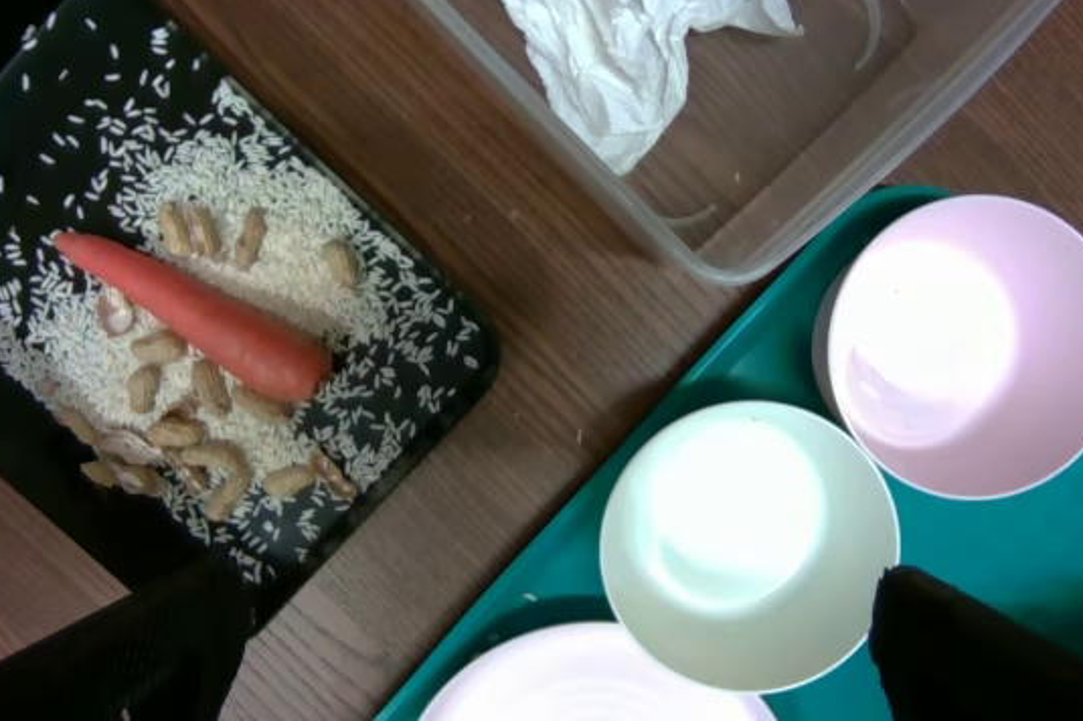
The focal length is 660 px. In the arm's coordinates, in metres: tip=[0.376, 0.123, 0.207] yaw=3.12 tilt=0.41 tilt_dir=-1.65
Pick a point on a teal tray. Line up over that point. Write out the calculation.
Teal tray: pixel (1079, 551)
Where the gripper would land: (548, 409)
Gap right in the picture ≈ 0.250 m
Gap up in the picture ≈ -0.066 m
Picture right, in the arm's axes = (cos(yaw), sin(yaw)) = (cos(3.12), sin(3.12)) = (-1.000, 0.022)
Picture up, in the arm's axes = (-sin(yaw), cos(yaw)) = (-0.022, -1.000)
Move = gap right × picture right + gap up × picture up = 0.250 × (-1.000, 0.022) + (-0.066) × (-0.022, -1.000) = (-0.249, 0.072) m
New position = tip + move = (0.376, 0.123) + (-0.249, 0.072) = (0.127, 0.195) m
Distance to move = √((-0.249)² + 0.072²) = 0.259 m
Lined up to begin with (within 0.02 m)? 0.259 ≥ 0.02, so no
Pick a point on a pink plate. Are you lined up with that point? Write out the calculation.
Pink plate: pixel (571, 673)
Where the gripper would land: (548, 409)
Gap right in the picture ≈ 0.011 m
Gap up in the picture ≈ -0.124 m
Picture right, in the arm's axes = (cos(yaw), sin(yaw)) = (cos(3.12), sin(3.12)) = (-1.000, 0.022)
Picture up, in the arm's axes = (-sin(yaw), cos(yaw)) = (-0.022, -1.000)
Move = gap right × picture right + gap up × picture up = 0.011 × (-1.000, 0.022) + (-0.124) × (-0.022, -1.000) = (-0.008, 0.124) m
New position = tip + move = (0.376, 0.123) + (-0.008, 0.124) = (0.368, 0.247) m
Distance to move = √((-0.008)² + 0.124²) = 0.124 m
Lined up (within 0.02 m)? 0.124 ≥ 0.02, so no
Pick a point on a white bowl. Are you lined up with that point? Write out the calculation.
White bowl: pixel (752, 517)
Where the gripper would land: (548, 409)
Gap right in the picture ≈ 0.091 m
Gap up in the picture ≈ -0.047 m
Picture right, in the arm's axes = (cos(yaw), sin(yaw)) = (cos(3.12), sin(3.12)) = (-1.000, 0.022)
Picture up, in the arm's axes = (-sin(yaw), cos(yaw)) = (-0.022, -1.000)
Move = gap right × picture right + gap up × picture up = 0.091 × (-1.000, 0.022) + (-0.047) × (-0.022, -1.000) = (-0.090, 0.049) m
New position = tip + move = (0.376, 0.123) + (-0.090, 0.049) = (0.286, 0.172) m
Distance to move = √((-0.090)² + 0.049²) = 0.102 m
Lined up (within 0.02 m)? 0.102 ≥ 0.02, so no
